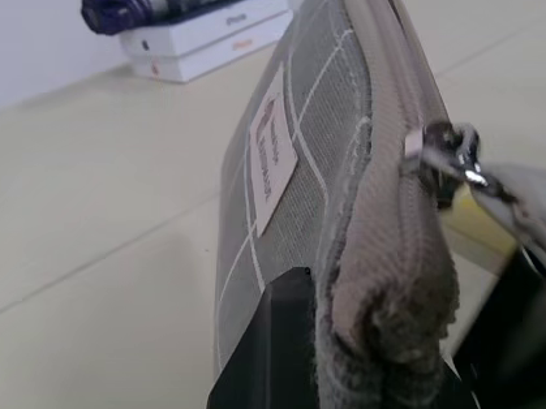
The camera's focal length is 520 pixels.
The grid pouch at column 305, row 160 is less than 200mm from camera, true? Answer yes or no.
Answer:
yes
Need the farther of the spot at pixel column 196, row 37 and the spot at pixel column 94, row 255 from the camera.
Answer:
the spot at pixel column 196, row 37
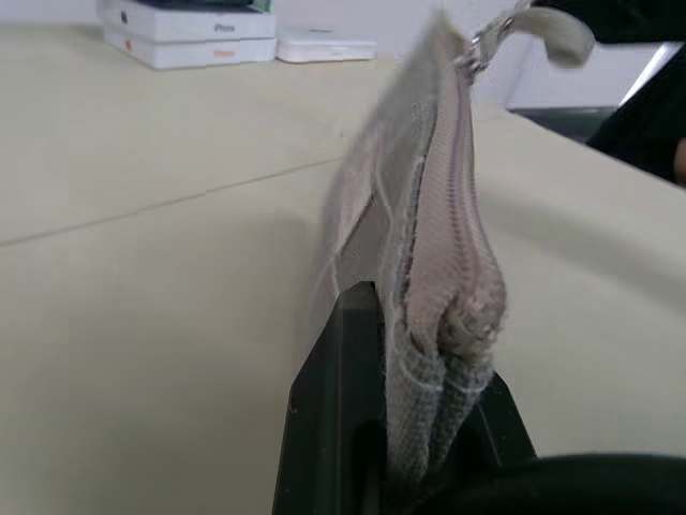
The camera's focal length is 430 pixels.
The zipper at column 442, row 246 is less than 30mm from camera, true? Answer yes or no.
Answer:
no
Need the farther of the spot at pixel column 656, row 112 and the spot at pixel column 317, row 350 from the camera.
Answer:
the spot at pixel column 656, row 112
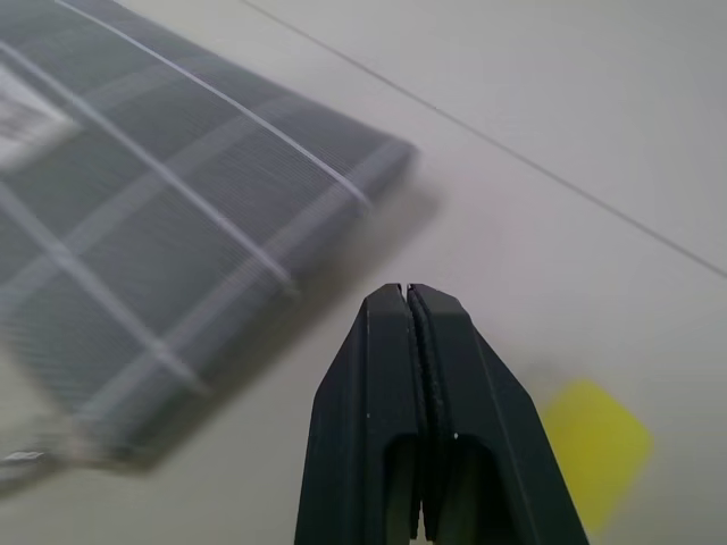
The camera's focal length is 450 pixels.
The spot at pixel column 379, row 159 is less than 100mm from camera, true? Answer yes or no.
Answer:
no
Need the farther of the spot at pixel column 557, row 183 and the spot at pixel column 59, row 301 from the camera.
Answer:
the spot at pixel column 557, row 183
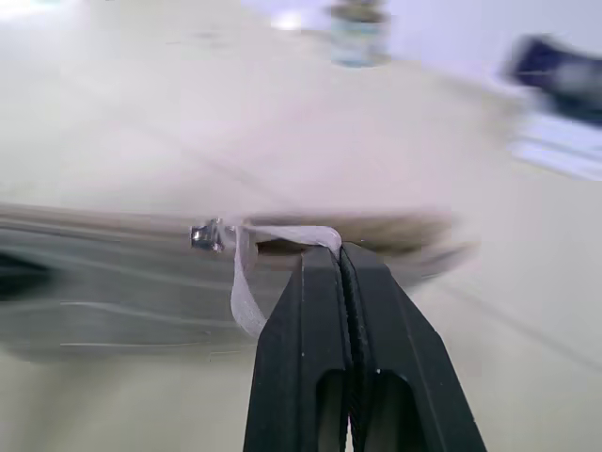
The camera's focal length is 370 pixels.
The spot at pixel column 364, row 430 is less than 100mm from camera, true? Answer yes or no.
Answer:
yes
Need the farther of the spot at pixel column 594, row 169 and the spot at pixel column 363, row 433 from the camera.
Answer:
the spot at pixel column 594, row 169
